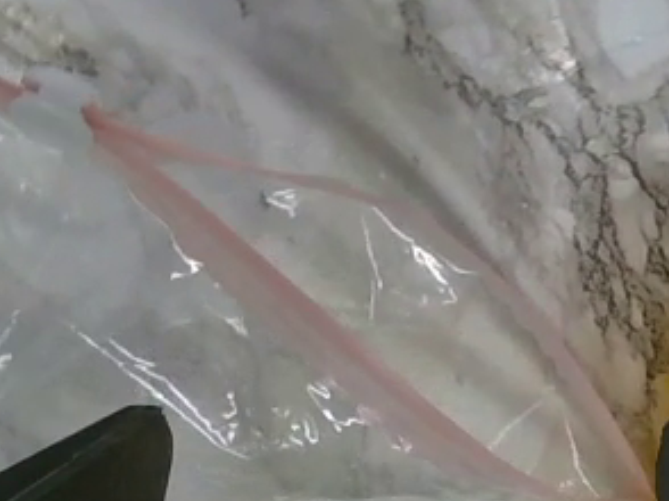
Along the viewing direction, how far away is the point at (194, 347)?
28.2 centimetres.

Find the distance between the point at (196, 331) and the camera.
27.9 centimetres.

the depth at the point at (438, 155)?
25.8 centimetres.

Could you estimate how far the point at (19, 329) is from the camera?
27.5 centimetres.

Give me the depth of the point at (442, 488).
31.5 centimetres.

